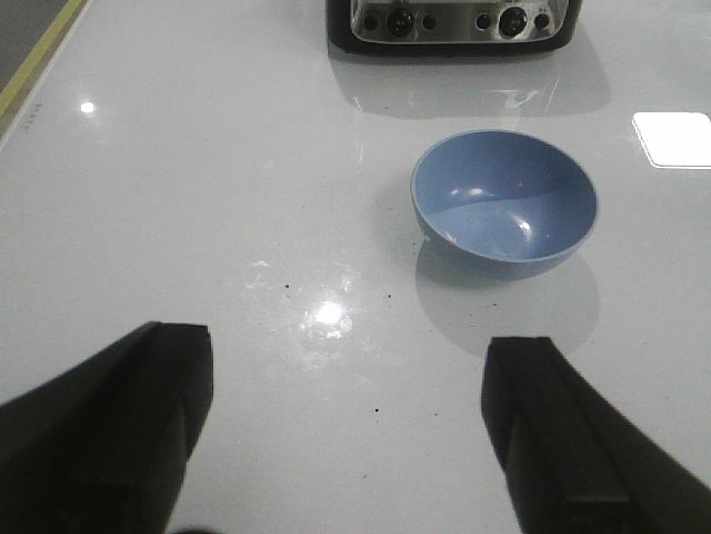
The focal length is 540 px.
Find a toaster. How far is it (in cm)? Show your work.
Position in the image: (363, 27)
Edges: (328, 27), (573, 27)
Apparent size = 573 − 328 = 245 px
Actual size ≈ 25.6 cm
Depth = focal length × actual size / apparent size = 540 × 25.6 / 245 = 56.4 cm
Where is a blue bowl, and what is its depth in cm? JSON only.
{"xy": [507, 206], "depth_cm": 45.9}
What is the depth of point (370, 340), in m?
0.39
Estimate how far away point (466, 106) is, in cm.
55.5
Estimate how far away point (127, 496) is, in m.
0.07
